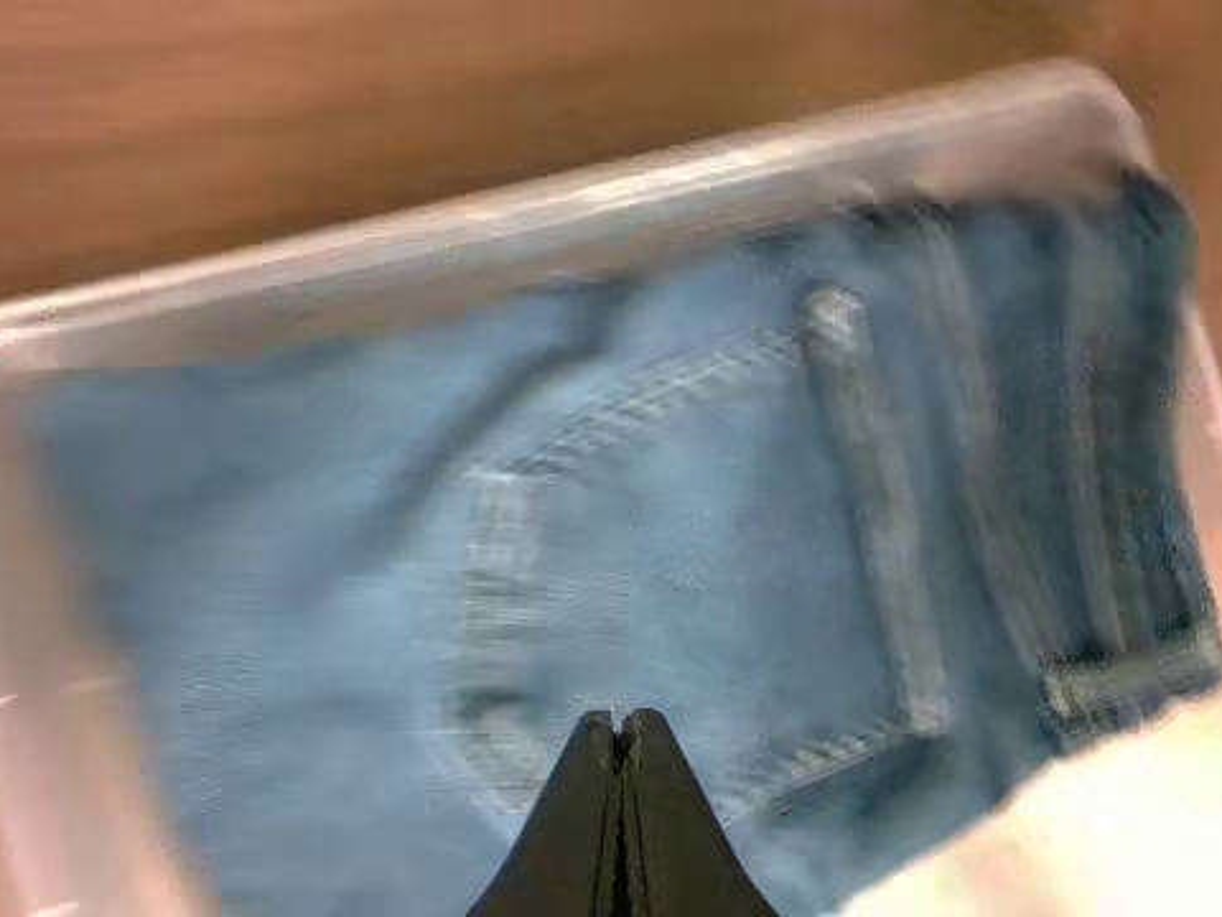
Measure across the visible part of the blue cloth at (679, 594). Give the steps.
Actual size ≈ 33.5 cm
Edge pixels: (141, 705), (1178, 492)
Size in pixels = sqrt((1178 - 141)^2 + (705 - 492)^2) = 1059 px
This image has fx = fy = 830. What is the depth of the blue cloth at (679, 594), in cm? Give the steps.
Distance from the camera = focal length * actual size / size in pixels = 830 * 33.5 / 1059 = 26.3 cm
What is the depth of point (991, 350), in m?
0.281
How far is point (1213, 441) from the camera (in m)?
0.471
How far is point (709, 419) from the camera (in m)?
0.270
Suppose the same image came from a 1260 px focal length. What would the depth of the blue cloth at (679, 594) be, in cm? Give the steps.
Distance from the camera = focal length * actual size / size in pixels = 1260 * 33.5 / 1059 = 39.9 cm
